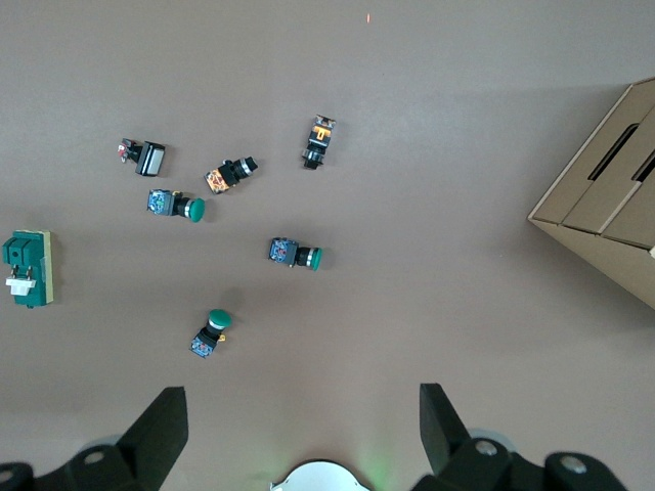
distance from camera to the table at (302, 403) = 69.3 cm.
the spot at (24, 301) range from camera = 62.7 cm.
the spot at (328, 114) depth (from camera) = 59.5 cm.
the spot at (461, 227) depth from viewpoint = 62.6 cm.
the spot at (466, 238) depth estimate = 62.9 cm.
